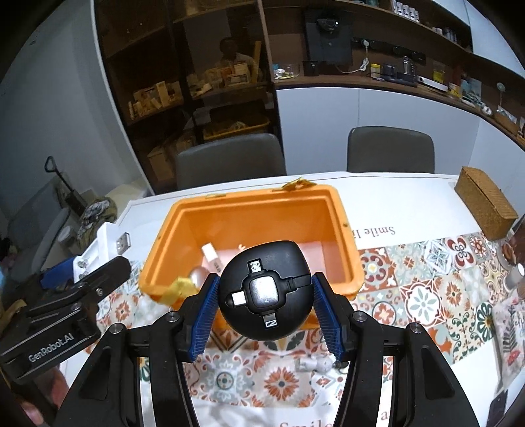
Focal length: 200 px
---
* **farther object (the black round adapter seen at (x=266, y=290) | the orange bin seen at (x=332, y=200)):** The orange bin
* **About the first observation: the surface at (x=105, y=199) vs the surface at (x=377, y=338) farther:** The surface at (x=105, y=199)
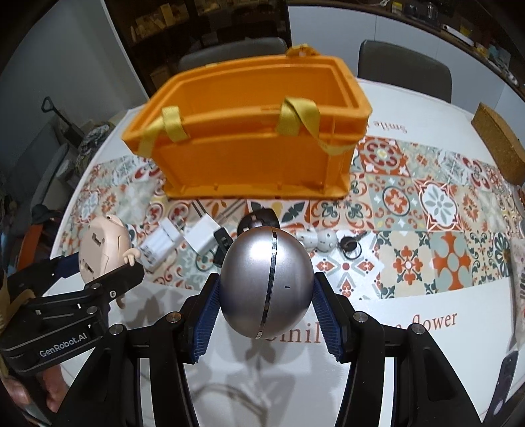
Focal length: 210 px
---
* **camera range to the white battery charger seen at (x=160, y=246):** 27.7 cm
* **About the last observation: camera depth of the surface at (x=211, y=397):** 17.2 cm
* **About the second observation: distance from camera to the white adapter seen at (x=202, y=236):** 25.8 cm
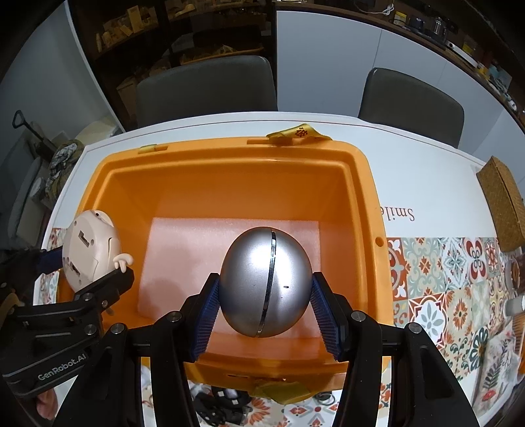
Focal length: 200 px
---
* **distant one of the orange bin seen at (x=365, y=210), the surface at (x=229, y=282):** The orange bin seen at (x=365, y=210)
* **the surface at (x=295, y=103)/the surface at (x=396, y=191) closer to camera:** The surface at (x=396, y=191)
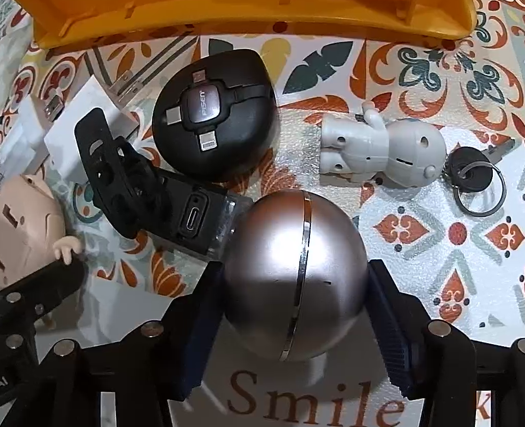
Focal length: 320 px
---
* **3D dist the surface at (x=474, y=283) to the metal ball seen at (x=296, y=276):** 8.4 cm
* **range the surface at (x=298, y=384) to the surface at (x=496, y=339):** 9.4 cm
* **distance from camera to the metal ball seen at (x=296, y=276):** 9.9 cm
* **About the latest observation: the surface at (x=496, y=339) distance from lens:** 10.8 cm
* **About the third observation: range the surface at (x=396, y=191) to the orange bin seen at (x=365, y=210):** 24.6 cm
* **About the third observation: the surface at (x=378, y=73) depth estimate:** 30.8 cm
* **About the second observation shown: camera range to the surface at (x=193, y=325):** 6.8 cm
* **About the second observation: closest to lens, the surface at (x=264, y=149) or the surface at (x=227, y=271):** The surface at (x=227, y=271)
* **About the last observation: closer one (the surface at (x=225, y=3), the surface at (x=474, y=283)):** The surface at (x=474, y=283)
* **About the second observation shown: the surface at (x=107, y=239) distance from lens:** 11.8 cm
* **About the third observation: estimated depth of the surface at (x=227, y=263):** 10.8 cm
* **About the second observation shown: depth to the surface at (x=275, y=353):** 19.5 cm
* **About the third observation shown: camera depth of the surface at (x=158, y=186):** 21.0 cm
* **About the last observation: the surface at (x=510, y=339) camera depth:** 10.6 cm
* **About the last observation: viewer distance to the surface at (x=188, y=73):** 12.4 cm
